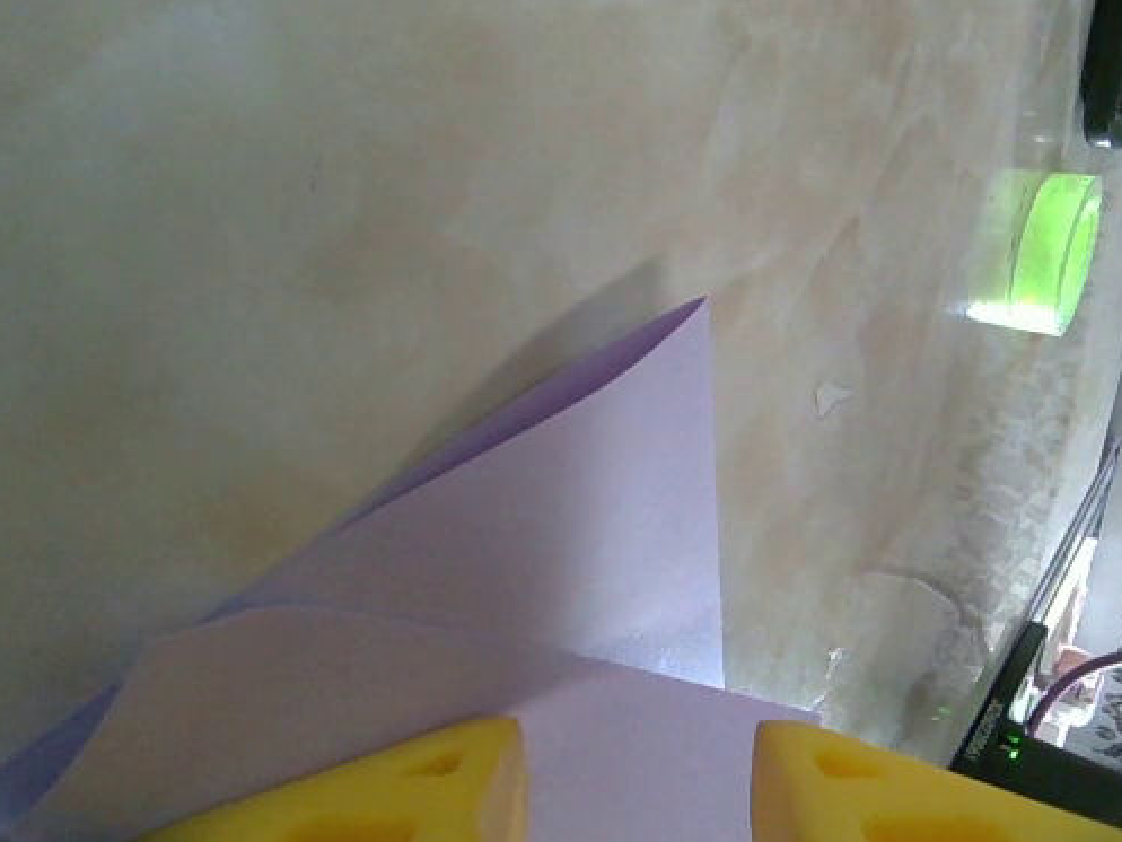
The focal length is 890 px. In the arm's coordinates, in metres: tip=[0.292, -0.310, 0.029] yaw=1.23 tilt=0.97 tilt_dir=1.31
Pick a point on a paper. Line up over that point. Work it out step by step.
Paper: at (576, 545)
Where the gripper would land: (555, 723)
Error right in the image ≈ 0.010 m
Error up in the image ≈ 0.016 m
Image right, in the arm's axes = (cos(yaw), sin(yaw)) = (cos(1.23), sin(1.23)) = (0.334, 0.942)
Image up, in the arm's axes = (-sin(yaw), cos(yaw)) = (-0.942, 0.334)
Move = error right × image right + error up × image up = 0.010 × (0.334, 0.942) + 0.016 × (-0.942, 0.334) = (-0.012, 0.015) m
Target = tip + move = (0.292, -0.310) + (-0.012, 0.015) = (0.280, -0.295) m
Length of the move = √((-0.012)² + 0.015²) = 0.019 m
Already lined up (within 0.02 m)? 0.019 < 0.02, so yes
